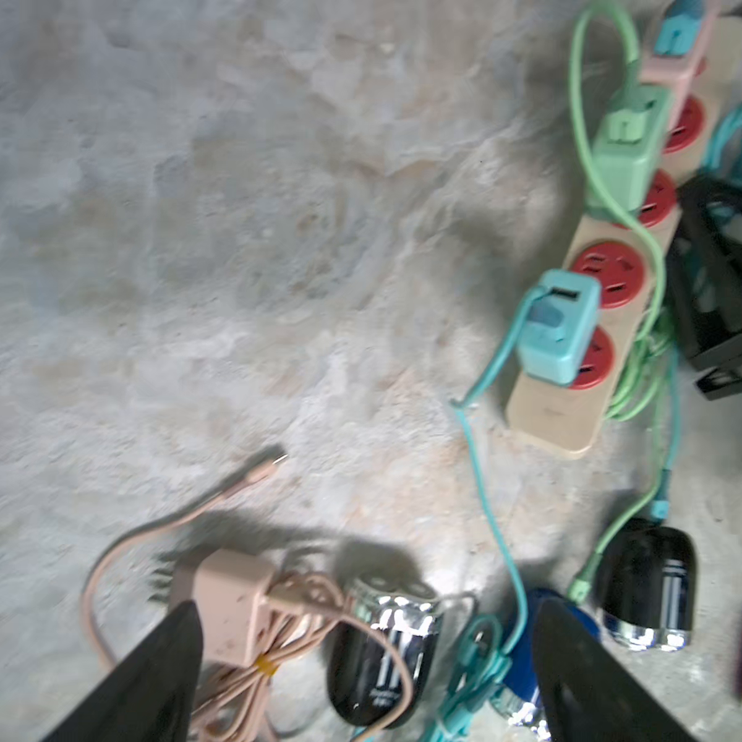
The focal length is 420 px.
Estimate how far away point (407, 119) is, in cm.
23.7
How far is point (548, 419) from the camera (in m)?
0.23
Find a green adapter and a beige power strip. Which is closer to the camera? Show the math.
Green adapter: at (632, 132), depth ≈ 20.3 cm
Beige power strip: at (554, 415), depth ≈ 22.5 cm
Depths: 20.3 < 22.5
Answer: green adapter
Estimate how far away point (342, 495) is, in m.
0.24
